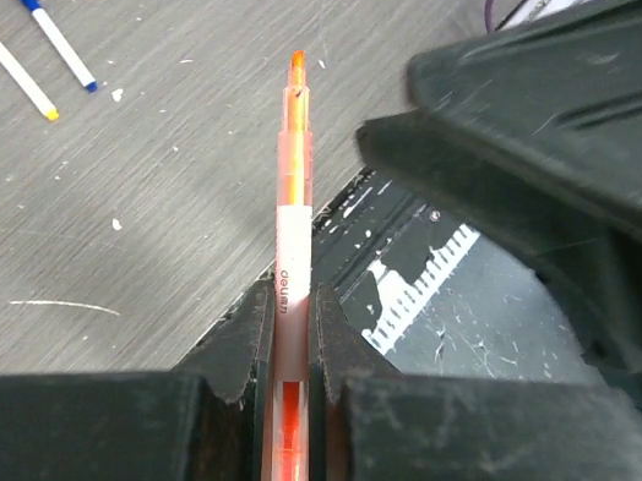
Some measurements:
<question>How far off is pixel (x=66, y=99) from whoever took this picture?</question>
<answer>Approx. 36.8cm</answer>
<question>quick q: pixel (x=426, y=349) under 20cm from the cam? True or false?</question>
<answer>False</answer>
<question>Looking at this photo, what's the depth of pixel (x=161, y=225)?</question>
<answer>Approx. 39.1cm</answer>
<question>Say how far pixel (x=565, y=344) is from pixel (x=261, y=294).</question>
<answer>Approx. 50.0cm</answer>
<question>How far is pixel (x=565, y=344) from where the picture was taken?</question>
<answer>Approx. 53.2cm</answer>
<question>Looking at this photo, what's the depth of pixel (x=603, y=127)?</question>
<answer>Approx. 10.7cm</answer>
